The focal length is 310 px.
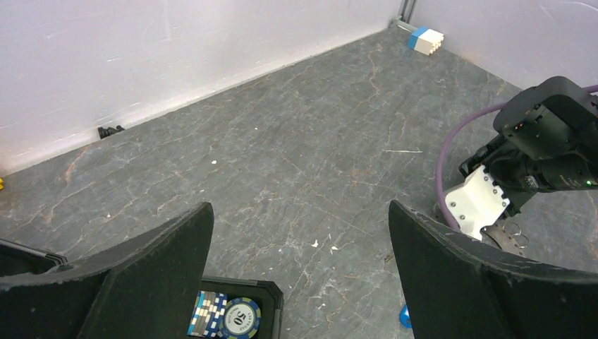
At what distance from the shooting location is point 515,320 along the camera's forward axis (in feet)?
0.201

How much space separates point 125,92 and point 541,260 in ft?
2.182

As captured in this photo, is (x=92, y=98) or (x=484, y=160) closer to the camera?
(x=484, y=160)

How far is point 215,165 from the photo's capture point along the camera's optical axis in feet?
1.536

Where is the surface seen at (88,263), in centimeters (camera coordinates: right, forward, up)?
(-5.7, 8.0, -2.4)

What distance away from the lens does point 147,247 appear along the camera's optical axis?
9.1 cm

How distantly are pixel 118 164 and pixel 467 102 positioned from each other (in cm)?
64.6

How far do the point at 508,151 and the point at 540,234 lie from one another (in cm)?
15.4

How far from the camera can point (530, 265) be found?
7.4 cm

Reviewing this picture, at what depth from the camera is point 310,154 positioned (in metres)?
0.495

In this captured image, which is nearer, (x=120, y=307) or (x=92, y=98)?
(x=120, y=307)

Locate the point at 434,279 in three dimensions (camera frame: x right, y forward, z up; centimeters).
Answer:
(4.2, 9.9, -3.5)

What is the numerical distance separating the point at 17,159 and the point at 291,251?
435mm

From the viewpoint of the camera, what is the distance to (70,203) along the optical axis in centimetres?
41.1

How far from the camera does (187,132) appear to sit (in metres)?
0.509

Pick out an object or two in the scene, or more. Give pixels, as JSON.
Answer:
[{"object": "blue key", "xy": [405, 316]}]

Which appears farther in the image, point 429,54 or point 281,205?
point 429,54

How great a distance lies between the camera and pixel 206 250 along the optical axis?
0.465 ft
